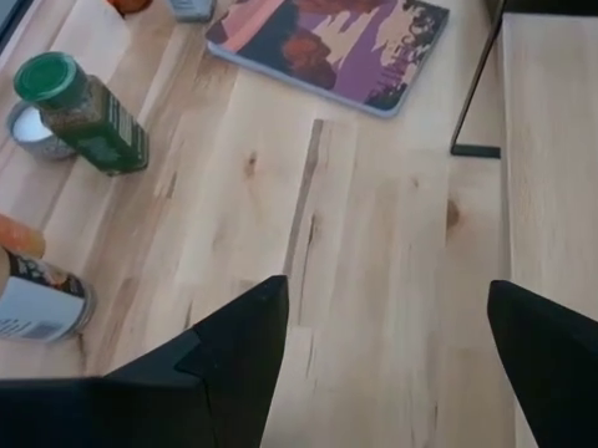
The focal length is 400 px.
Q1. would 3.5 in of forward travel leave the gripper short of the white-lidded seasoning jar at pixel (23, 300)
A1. yes

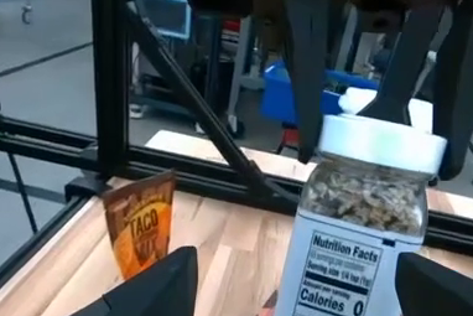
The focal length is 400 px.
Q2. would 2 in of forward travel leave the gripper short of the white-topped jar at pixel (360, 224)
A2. no

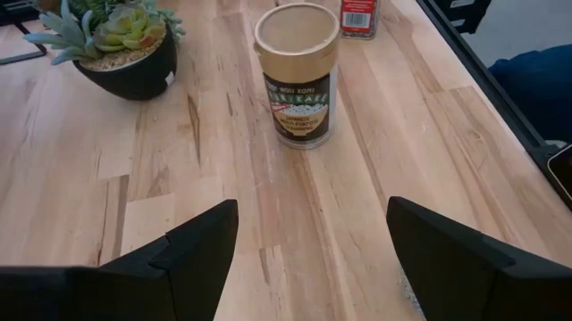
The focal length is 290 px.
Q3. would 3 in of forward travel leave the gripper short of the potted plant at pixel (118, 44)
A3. yes

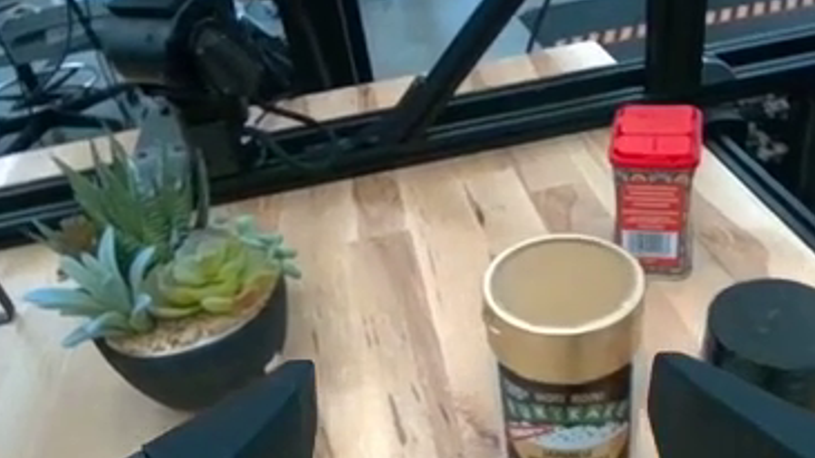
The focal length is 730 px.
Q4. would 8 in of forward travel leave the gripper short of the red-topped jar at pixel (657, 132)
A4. yes

